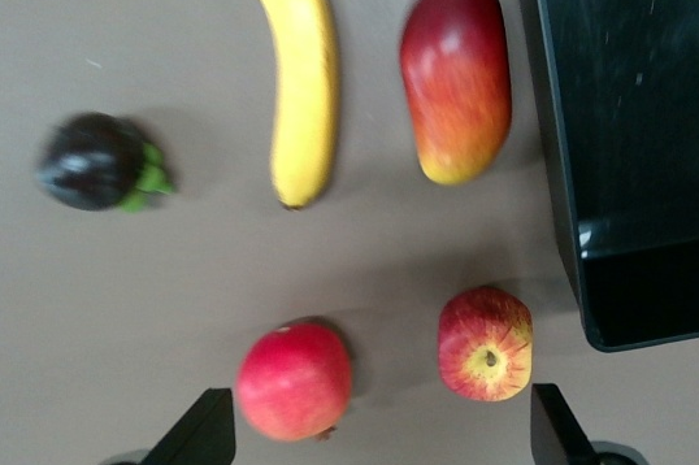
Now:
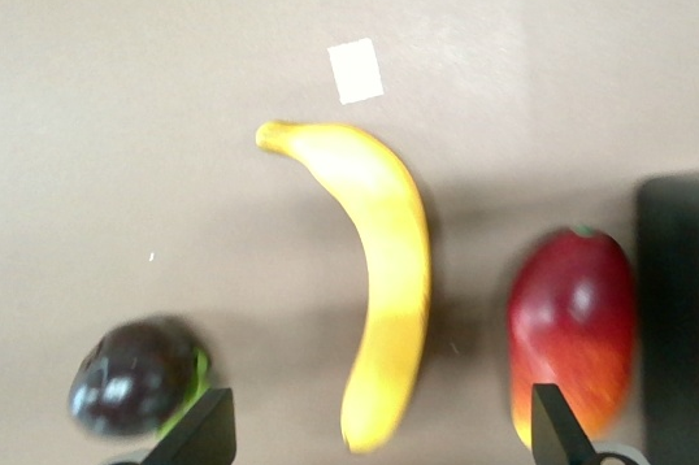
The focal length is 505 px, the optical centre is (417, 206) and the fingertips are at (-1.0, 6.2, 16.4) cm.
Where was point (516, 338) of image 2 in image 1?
[408, 78]
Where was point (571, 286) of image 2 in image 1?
[446, 16]
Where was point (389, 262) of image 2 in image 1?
[290, 21]
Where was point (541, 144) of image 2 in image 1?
out of view
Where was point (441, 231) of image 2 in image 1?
[342, 6]
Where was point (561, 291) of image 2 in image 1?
[438, 22]
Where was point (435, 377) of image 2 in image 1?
[357, 143]
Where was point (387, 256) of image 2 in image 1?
[288, 16]
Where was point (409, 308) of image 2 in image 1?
[312, 61]
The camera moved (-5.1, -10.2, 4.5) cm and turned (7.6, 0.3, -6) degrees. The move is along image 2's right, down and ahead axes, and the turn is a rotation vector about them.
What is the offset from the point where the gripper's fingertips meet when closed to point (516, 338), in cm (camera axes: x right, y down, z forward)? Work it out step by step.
Same point in image 1: (408, 78)
Lens distortion: small
With the camera's turn undone = (408, 78) rotated by (-7.6, -0.3, 6) degrees = (415, 147)
Shift in y = 147 - 338 = -191 px
Pixels from centre = 147 - 206 = -59 px
Depth = (focal length · move down - pixels from centre · move ahead) / shift = (505 · (-10.2) - (-59) · 4.5) / (-191) = (-5151 - (-265.5)) / (-191) = -4885.5 / (-191) = 25.6 cm
Right of the camera = (x - centre x) · depth / focal length = (516 - 417) · 25.6 / 505 = 5.0 cm
Down from the camera = (y - centre y) · depth / focal length = (338 - 206) · 25.6 / 505 = 6.7 cm
From the fingertips = (right, down, depth) - fingertips = (5.0, 6.7, 25.6) - (-1.0, 6.2, 16.4) = (6.0, 0.5, 9.2) cm
Between the fingers? no
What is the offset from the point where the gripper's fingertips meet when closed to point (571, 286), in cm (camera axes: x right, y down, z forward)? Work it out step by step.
Same point in image 1: (446, 16)
Lens distortion: small
With the camera's turn undone = (446, 16) rotated by (-7.6, -0.3, 6) degrees = (458, 93)
Shift in y = 93 - 286 = -193 px
Pixels from centre = 93 - 206 = -113 px
Depth = (focal length · move down - pixels from centre · move ahead) / shift = (505 · (-10.2) - (-113) · 4.5) / (-193) = (-5151 - (-508.5)) / (-193) = -4642.5 / (-193) = 24.1 cm
Right of the camera = (x - centre x) · depth / focal length = (571 - 417) · 24.1 / 505 = 7.3 cm
Down from the camera = (y - centre y) · depth / focal length = (286 - 206) · 24.1 / 505 = 3.8 cm
From the fingertips = (right, down, depth) - fingertips = (7.3, 3.8, 24.1) - (-1.0, 6.2, 16.4) = (8.3, -2.4, 7.7) cm
Between the fingers? no
